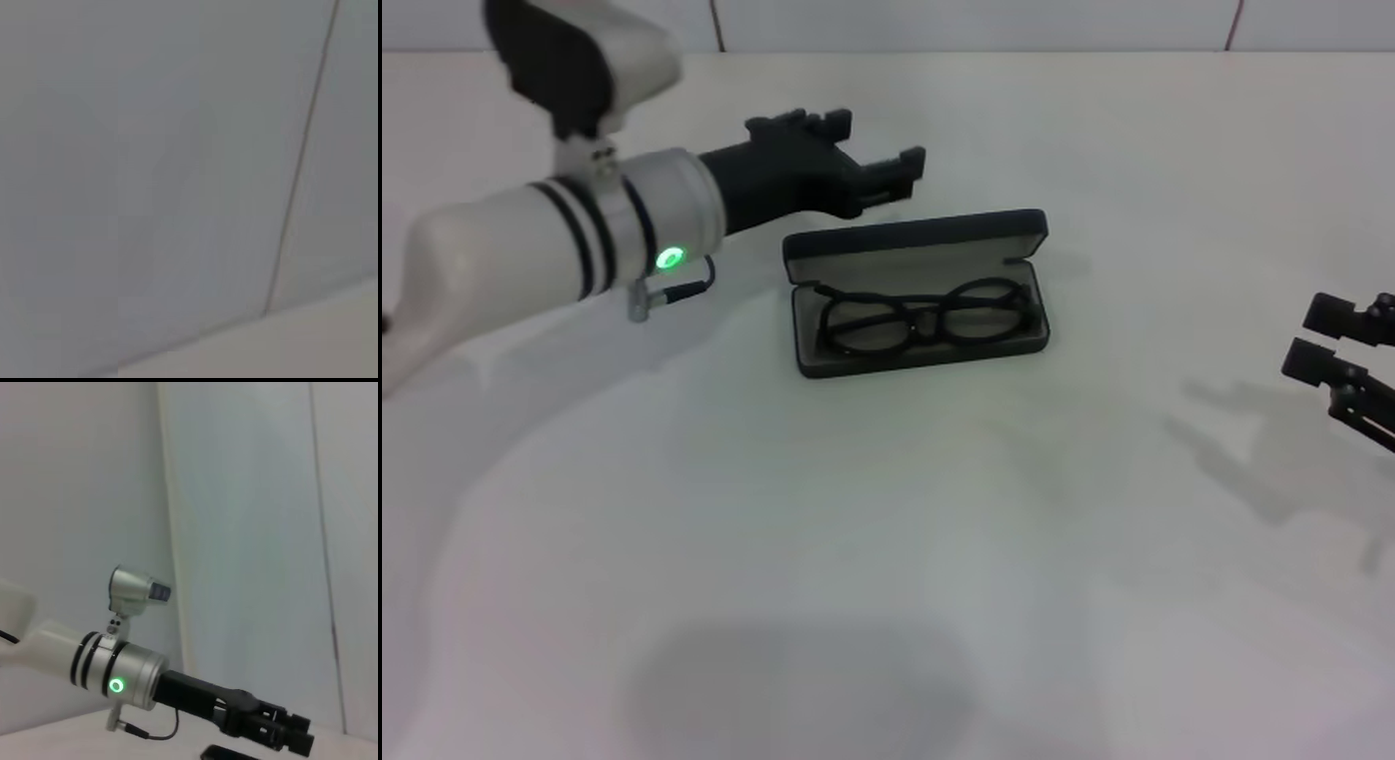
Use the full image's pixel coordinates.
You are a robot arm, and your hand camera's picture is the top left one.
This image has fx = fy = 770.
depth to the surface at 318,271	55.2 centimetres
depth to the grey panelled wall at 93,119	33.8 centimetres
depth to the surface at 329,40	44.7 centimetres
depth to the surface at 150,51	34.7 centimetres
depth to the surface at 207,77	38.3 centimetres
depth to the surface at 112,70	33.5 centimetres
